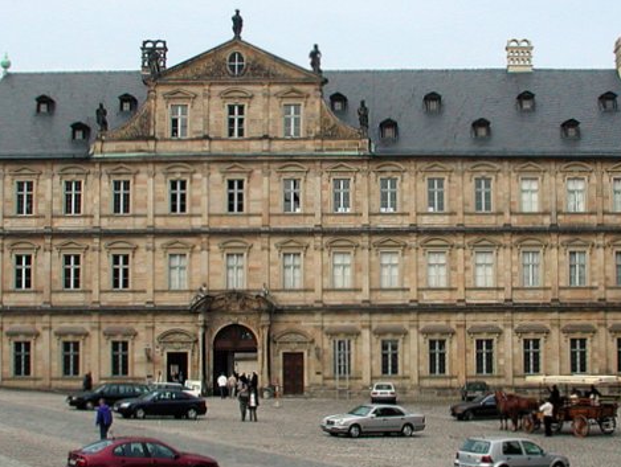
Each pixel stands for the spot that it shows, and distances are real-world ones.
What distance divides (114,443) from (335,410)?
3615cm

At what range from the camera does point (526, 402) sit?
56698 mm

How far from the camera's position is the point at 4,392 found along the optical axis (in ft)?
258

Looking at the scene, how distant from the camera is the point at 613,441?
52078 millimetres

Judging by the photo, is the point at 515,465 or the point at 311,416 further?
the point at 311,416

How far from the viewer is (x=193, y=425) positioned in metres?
58.3

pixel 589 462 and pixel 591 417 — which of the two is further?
pixel 591 417

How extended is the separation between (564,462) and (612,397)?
75.6 feet

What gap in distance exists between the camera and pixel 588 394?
59.4 m

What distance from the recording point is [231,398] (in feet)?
261

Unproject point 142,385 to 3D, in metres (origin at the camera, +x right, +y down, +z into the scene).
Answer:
(-7.68, 6.95, 67.79)

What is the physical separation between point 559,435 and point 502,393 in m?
6.48

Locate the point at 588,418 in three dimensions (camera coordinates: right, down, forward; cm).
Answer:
(1014, 676, 5379)

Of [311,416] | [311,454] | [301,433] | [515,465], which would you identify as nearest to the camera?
[515,465]

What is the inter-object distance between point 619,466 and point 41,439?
18.9 m

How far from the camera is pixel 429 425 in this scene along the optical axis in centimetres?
6138

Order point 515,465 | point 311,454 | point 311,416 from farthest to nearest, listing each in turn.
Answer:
1. point 311,416
2. point 311,454
3. point 515,465

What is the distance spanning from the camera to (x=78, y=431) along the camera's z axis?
53.1 meters

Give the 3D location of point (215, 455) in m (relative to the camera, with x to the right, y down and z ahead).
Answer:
(-2.90, 6.77, 45.21)

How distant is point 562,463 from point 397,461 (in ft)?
22.6

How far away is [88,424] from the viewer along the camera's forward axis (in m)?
57.1

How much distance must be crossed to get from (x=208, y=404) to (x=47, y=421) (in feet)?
54.8
